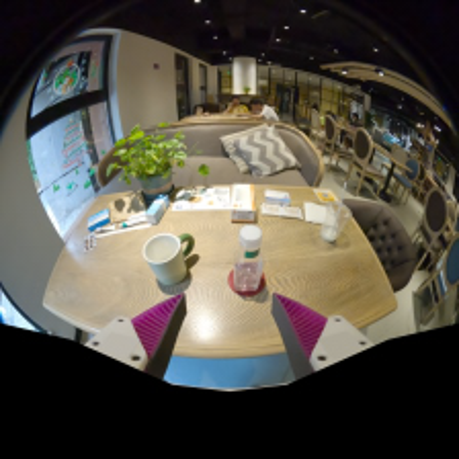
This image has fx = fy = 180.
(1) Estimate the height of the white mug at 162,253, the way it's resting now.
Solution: 9.7 centimetres.
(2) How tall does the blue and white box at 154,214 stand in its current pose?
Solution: 4.2 centimetres.
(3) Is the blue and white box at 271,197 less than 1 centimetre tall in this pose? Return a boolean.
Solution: False
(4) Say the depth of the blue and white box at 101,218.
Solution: 54.7 centimetres.
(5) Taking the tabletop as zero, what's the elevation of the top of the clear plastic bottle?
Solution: 16.9 centimetres.
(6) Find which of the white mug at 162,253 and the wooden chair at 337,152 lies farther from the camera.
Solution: The wooden chair.
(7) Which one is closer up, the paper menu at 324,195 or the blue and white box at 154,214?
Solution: The blue and white box.
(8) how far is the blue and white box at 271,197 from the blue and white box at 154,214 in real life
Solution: 40.8 centimetres.
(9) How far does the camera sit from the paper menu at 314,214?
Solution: 60.1 centimetres.
